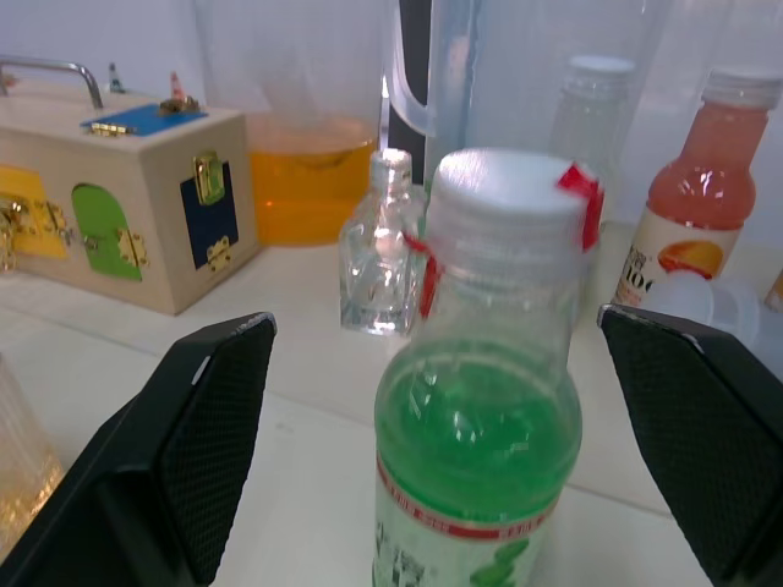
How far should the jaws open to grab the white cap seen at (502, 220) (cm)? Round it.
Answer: 3 centimeters
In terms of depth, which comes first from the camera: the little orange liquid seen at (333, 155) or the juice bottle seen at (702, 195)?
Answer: the juice bottle
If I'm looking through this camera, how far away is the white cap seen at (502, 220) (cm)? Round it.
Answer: 10 centimeters
